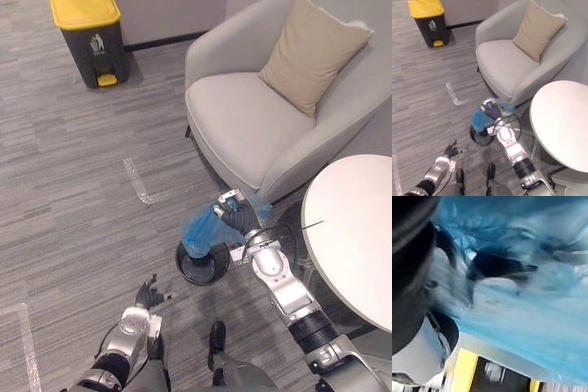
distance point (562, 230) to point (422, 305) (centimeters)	5.4
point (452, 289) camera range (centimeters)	11.7
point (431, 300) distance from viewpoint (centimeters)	11.9
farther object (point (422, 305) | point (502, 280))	point (502, 280)
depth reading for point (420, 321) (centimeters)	10.0
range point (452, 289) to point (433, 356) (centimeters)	2.8
